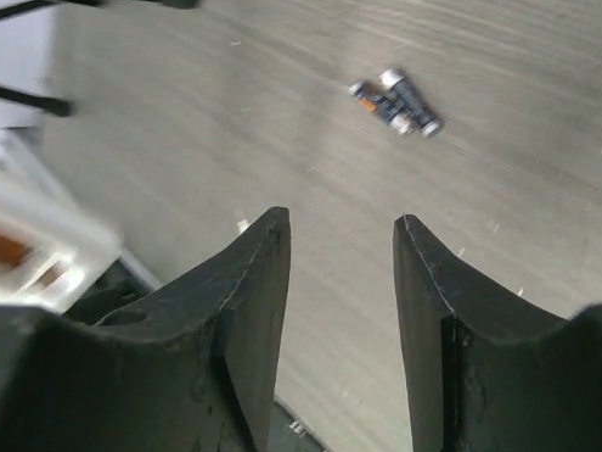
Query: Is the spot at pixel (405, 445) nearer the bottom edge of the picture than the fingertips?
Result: Yes.
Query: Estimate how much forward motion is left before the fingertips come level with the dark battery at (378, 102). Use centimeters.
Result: Estimated 12.4 centimeters.
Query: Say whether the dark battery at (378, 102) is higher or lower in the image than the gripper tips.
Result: The dark battery at (378, 102) is higher in the image.
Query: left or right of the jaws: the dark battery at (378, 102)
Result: Pretty sure it's right.
